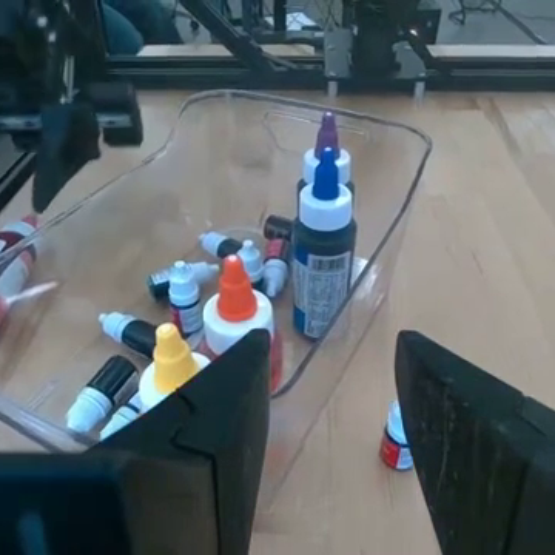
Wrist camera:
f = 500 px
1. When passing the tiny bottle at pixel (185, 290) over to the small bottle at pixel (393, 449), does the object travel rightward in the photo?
Yes.
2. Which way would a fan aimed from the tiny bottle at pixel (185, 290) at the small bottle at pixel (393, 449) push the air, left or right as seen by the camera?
Right.
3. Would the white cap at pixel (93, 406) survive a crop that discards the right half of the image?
Yes.
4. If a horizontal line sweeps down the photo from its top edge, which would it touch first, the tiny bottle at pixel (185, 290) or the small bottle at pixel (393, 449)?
The tiny bottle.
